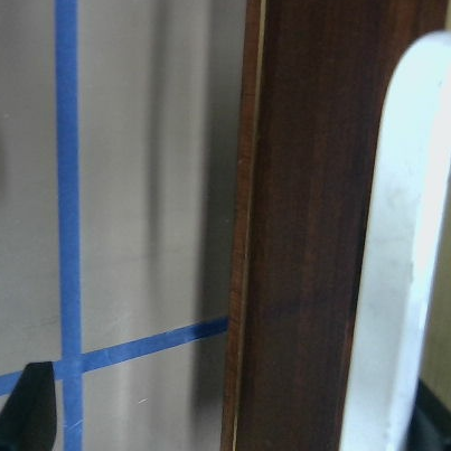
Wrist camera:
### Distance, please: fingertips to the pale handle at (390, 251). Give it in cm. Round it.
7 cm

